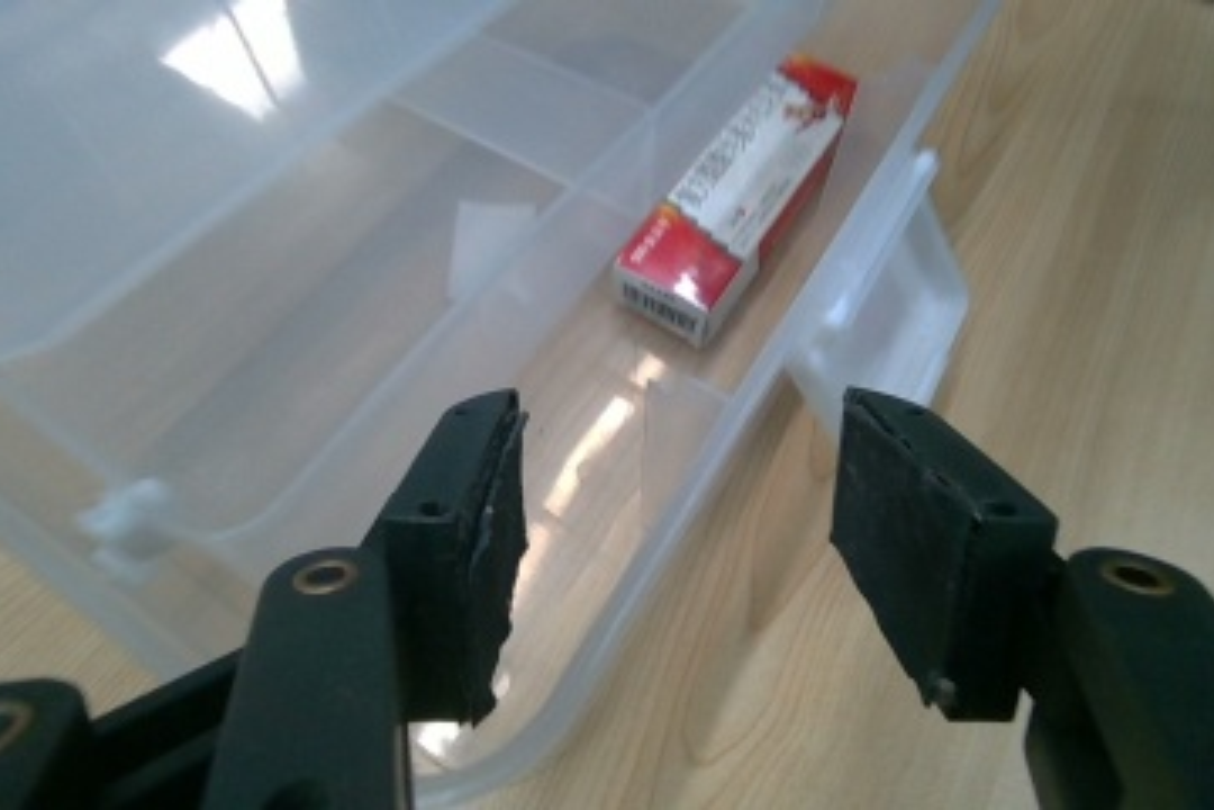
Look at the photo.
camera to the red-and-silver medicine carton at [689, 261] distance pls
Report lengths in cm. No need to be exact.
26 cm.

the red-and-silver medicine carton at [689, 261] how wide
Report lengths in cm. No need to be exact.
4 cm.

